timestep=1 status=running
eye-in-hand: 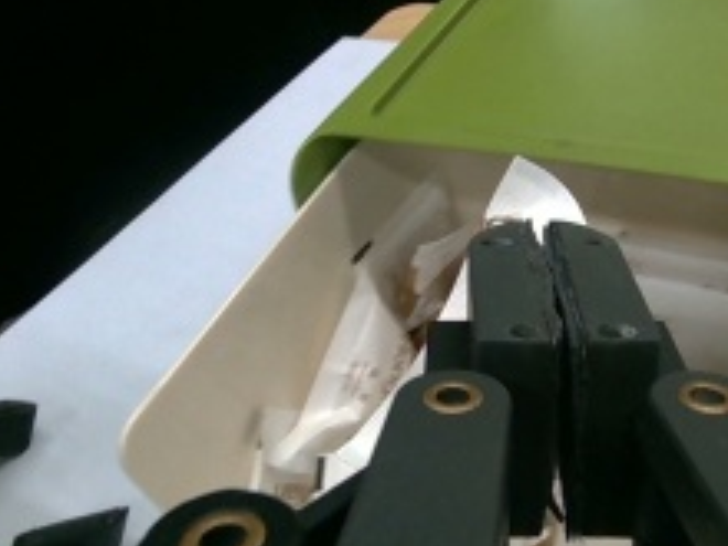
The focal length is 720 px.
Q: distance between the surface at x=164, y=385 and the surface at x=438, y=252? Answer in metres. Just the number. 0.081
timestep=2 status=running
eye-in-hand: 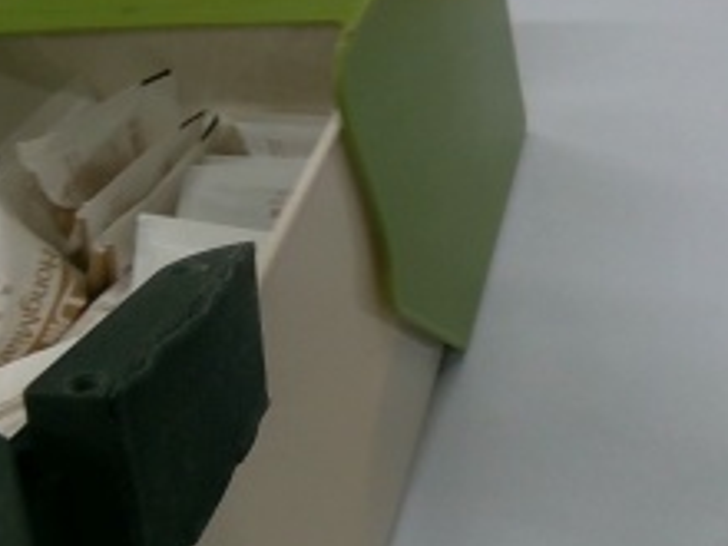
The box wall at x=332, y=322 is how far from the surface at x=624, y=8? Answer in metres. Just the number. 0.273
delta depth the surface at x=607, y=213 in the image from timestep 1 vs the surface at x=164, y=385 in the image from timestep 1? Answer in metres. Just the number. 0.030
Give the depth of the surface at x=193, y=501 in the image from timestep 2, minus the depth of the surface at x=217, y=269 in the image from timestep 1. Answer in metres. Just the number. -0.313
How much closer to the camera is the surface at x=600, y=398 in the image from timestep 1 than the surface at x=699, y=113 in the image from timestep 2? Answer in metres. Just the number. 0.209
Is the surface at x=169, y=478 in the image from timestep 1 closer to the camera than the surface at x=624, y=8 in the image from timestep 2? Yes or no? Yes.
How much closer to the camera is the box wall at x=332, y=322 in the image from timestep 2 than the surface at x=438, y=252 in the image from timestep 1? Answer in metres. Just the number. 0.047
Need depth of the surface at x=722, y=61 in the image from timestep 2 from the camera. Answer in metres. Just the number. 0.300
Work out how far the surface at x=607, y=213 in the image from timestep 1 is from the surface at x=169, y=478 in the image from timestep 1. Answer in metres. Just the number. 0.141
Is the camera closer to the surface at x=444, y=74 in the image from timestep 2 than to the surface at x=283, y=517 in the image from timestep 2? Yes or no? No.
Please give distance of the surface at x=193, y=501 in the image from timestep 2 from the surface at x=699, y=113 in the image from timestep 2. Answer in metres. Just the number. 0.273
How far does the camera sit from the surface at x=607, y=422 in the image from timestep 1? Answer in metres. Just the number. 0.075
